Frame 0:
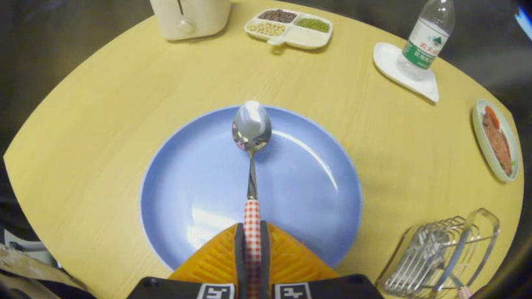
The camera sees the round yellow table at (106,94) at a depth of 284 millimetres.
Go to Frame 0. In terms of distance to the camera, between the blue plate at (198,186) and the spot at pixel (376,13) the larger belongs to the spot at pixel (376,13).
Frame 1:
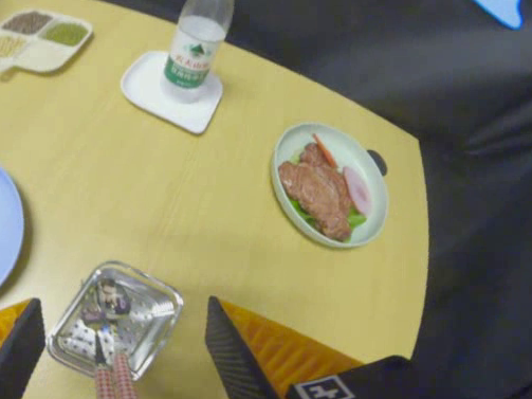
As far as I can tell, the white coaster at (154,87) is 460 millimetres from the camera.
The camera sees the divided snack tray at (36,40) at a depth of 388 millimetres.
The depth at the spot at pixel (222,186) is 431 millimetres.
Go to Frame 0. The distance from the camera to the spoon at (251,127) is 203 millimetres.
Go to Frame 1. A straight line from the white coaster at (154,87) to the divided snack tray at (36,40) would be 212 millimetres long.
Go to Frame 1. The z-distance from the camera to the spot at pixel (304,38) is 590 millimetres.
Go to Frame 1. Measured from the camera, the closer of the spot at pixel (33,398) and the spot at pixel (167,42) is the spot at pixel (33,398).
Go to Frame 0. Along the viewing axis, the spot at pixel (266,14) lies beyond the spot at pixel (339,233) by 199 millimetres.
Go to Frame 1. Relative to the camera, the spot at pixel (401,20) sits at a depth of 507 millimetres.
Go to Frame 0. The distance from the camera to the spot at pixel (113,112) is 266 millimetres.
